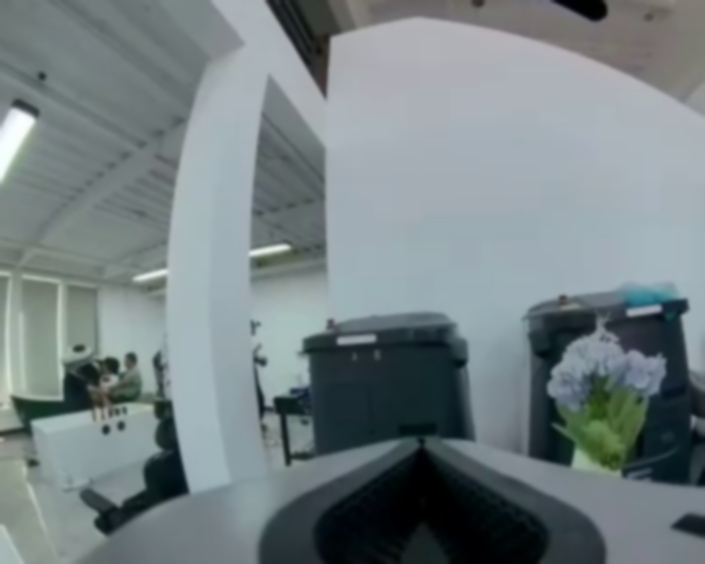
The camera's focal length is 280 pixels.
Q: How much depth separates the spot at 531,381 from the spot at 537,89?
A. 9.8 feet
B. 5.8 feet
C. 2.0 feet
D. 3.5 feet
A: C
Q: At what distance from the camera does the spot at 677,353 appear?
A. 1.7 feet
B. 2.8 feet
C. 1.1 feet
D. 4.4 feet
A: A
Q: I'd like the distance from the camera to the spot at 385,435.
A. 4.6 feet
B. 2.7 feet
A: B
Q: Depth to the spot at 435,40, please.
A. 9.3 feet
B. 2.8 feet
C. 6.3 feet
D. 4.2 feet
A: C
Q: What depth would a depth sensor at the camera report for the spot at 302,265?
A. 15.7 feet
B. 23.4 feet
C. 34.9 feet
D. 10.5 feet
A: A
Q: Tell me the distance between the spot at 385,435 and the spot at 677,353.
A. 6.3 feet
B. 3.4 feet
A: B
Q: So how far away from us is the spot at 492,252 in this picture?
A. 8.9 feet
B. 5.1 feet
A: B
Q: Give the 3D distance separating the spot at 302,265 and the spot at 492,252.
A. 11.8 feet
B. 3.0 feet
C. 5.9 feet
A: A
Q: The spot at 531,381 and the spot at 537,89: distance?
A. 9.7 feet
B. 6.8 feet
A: B
